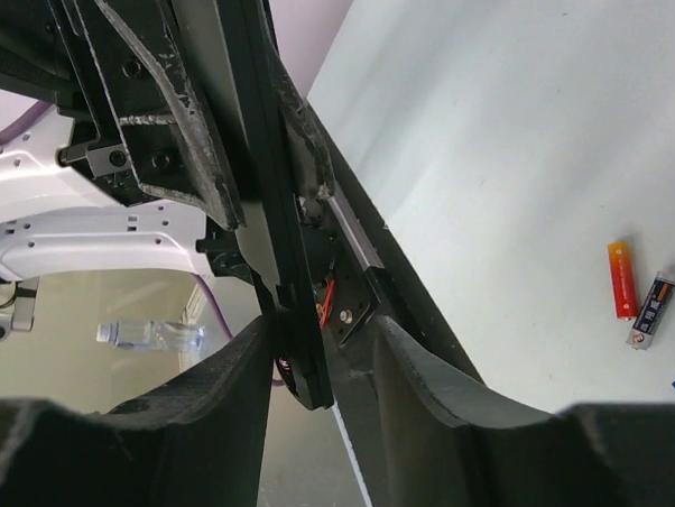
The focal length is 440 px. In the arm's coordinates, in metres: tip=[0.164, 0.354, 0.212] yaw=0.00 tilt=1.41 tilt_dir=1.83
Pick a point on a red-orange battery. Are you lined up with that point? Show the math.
Red-orange battery: at (619, 251)
Going straight down, the gripper lands at: (608, 370)
Error right in the picture: about 0.026 m
Error up in the picture: about 0.061 m
Picture right, in the arm's axes = (cos(yaw), sin(yaw)) = (cos(0.00), sin(0.00)) = (1.000, 0.000)
Picture up, in the arm's axes = (-sin(yaw), cos(yaw)) = (0.000, 1.000)
Move = error right * picture right + error up * picture up = 0.026 * (1.000, 0.000) + 0.061 * (0.000, 1.000) = (0.026, 0.061) m
New position = tip + move = (0.164, 0.354) + (0.026, 0.061) = (0.190, 0.415) m
Length of the move = sqrt(0.026^2 + 0.061^2) = 0.066 m
Lined up (within 0.02 m)? 0.066 >= 0.02, so no
